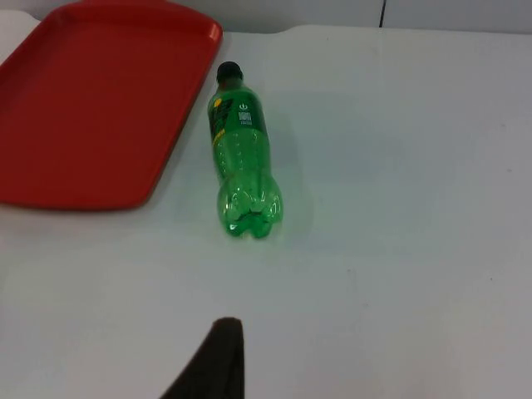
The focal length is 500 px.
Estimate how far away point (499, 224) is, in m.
0.495
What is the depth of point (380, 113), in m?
0.606
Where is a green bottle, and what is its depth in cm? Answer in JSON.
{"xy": [250, 203], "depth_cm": 45.8}
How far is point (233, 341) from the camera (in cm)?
10.2
